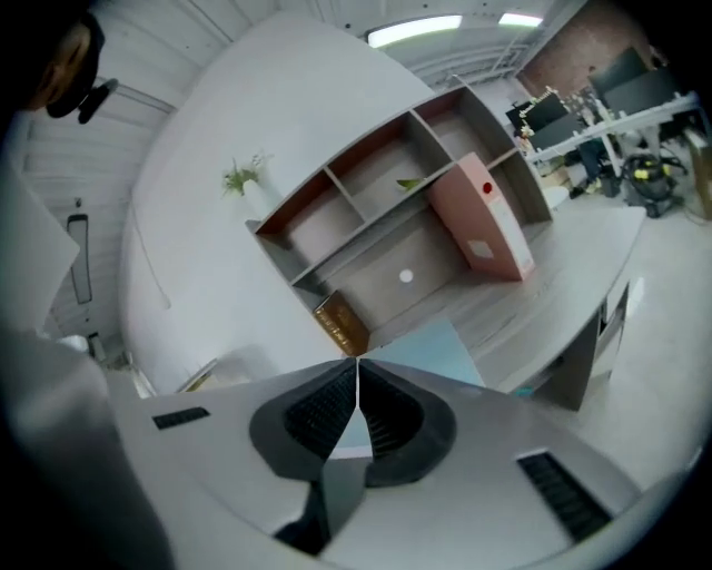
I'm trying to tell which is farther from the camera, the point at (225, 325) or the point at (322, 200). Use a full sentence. From the camera's viewpoint, the farther of the point at (225, 325) and the point at (322, 200) is the point at (225, 325).
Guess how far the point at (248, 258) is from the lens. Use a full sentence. Measured from the camera, the point at (248, 258) is 0.671 m away.
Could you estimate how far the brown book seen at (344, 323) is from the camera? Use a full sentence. The distance between the lens and the brown book seen at (344, 323) is 0.551 m.
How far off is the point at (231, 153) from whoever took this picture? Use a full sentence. The z-distance from the camera to the point at (231, 153) is 0.560 m.
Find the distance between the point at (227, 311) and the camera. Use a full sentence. The estimated depth of the point at (227, 311) from the camera is 0.757 m.
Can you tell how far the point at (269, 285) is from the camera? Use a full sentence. The distance from the camera to the point at (269, 285) is 0.690 m.
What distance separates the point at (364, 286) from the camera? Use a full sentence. In this image, the depth of the point at (364, 286) is roughly 0.640 m.
